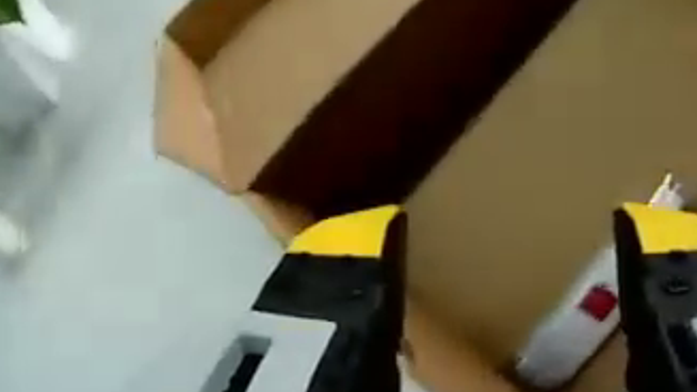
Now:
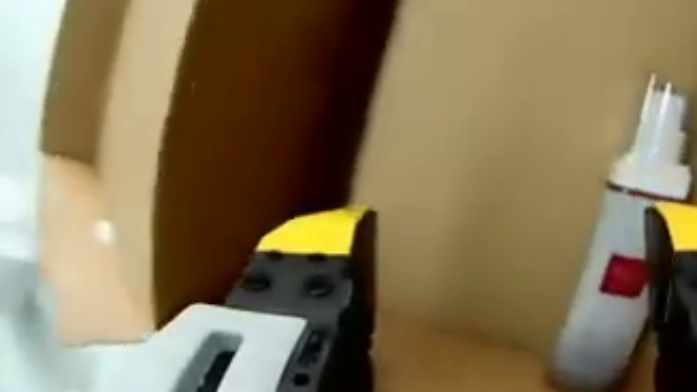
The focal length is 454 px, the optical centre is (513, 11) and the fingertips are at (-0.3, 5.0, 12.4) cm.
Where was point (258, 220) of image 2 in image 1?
[342, 180]
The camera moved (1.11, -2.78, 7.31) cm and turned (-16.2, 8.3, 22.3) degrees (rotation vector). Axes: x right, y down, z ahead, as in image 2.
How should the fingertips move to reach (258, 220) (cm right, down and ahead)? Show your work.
Match in image 1: (342, 180)
Lens distortion: too large to triangulate
Depth by eye ≈ 13.1 cm
Right of the camera ≈ -9.1 cm
Down from the camera ≈ 7.5 cm
From the fingertips = (right, down, depth) − fingertips = (-9.1, 7.5, 13.1) − (-0.3, 5.0, 12.4) = (-8.8, 2.5, 0.7) cm
Would the fingertips close on that exact spot? no
